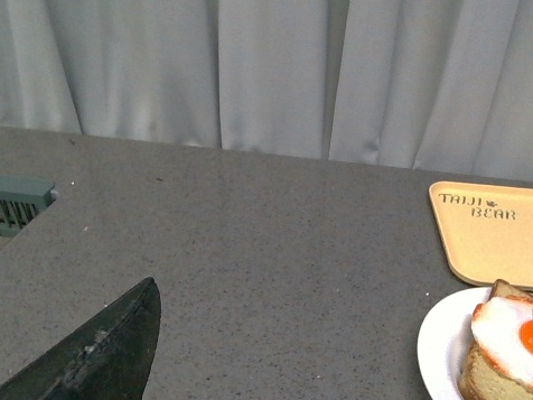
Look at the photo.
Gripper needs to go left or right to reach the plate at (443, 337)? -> Should be right.
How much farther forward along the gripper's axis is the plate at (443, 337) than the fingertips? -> Roughly 0.223 m ahead of the tips.
